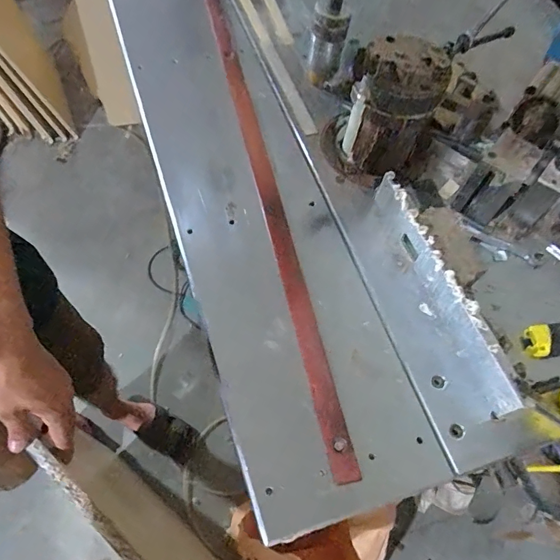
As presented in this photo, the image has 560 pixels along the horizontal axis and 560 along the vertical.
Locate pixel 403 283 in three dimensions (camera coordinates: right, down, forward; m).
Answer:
(0.160, 0.008, 0.560)

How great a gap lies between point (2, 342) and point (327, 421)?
35.3 cm

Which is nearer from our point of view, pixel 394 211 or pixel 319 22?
pixel 394 211

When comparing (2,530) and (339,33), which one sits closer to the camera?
(339,33)

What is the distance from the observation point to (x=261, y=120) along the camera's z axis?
705 mm

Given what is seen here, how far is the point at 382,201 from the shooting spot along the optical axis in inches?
23.65

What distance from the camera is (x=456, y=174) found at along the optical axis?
0.685m

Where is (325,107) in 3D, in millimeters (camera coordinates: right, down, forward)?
(72, -274, 727)

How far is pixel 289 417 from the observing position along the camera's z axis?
1.541ft

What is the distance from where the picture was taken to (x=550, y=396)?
1.610 ft

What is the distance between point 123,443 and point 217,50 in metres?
0.996

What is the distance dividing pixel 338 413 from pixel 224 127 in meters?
0.481

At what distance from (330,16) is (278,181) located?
0.761 feet

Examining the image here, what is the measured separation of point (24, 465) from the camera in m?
0.668

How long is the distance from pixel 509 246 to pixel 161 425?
1000mm

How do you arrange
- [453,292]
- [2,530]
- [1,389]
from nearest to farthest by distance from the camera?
[1,389] → [453,292] → [2,530]

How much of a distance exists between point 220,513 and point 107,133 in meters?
1.487

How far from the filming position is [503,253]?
595 millimetres

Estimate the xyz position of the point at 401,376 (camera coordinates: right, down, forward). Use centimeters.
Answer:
(14.4, 11.8, 49.8)

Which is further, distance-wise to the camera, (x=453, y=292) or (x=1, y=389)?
(x=453, y=292)

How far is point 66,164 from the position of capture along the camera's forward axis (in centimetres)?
166.6

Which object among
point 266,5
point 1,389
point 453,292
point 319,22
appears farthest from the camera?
point 266,5

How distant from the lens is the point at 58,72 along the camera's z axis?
1.772m
